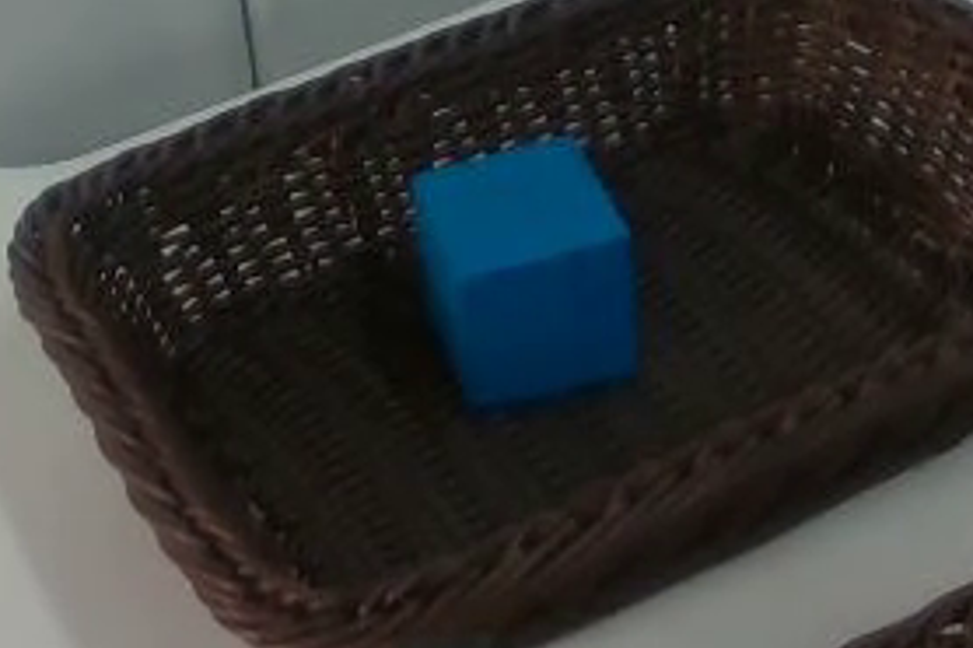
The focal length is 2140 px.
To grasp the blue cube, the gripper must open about 2.2 inches.
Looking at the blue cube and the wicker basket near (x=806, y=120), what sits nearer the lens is the blue cube.
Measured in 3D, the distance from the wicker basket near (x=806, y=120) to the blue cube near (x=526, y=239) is 5.9 inches.
